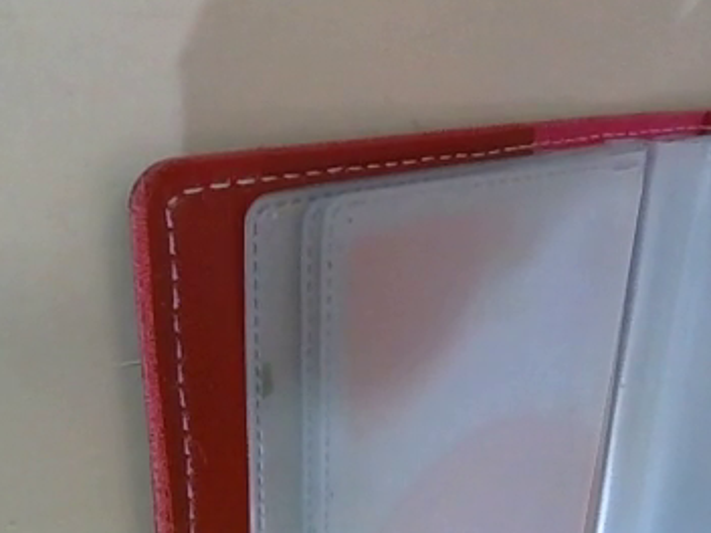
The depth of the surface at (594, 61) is 11.9 cm.
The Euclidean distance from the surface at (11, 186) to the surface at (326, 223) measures 3.2 cm.
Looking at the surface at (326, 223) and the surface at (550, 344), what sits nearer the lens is the surface at (326, 223).
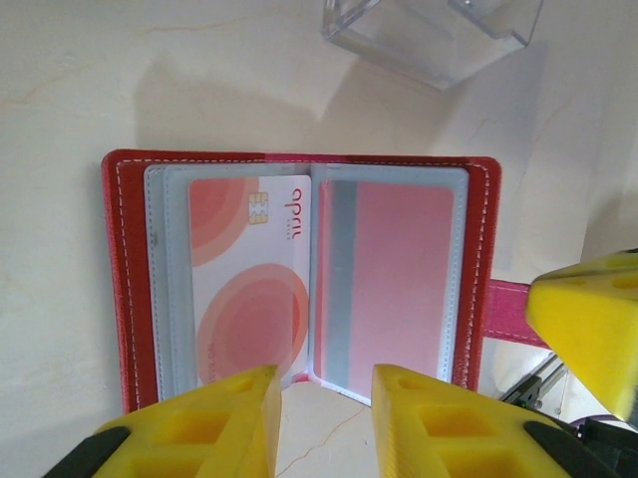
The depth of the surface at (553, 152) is 40.5 cm.
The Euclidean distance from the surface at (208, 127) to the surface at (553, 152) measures 39.5 cm.
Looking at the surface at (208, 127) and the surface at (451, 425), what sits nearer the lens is the surface at (451, 425).
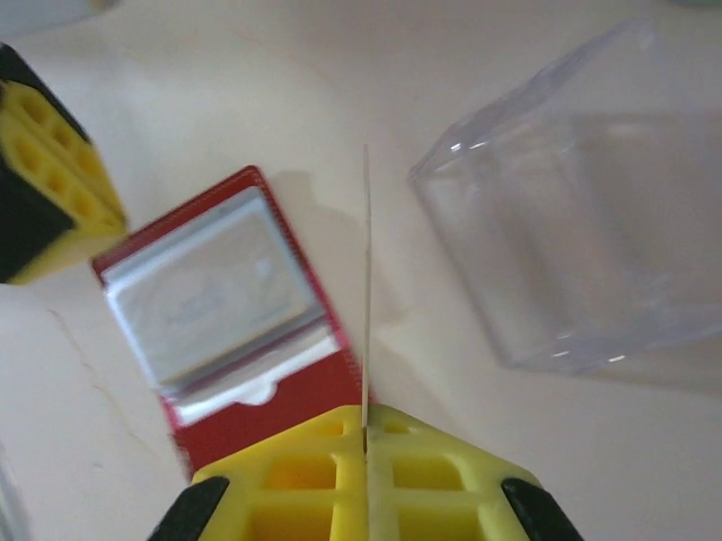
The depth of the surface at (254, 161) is 22.3 cm.
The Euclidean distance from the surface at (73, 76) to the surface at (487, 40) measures 21.7 cm.
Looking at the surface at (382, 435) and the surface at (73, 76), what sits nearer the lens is the surface at (382, 435).
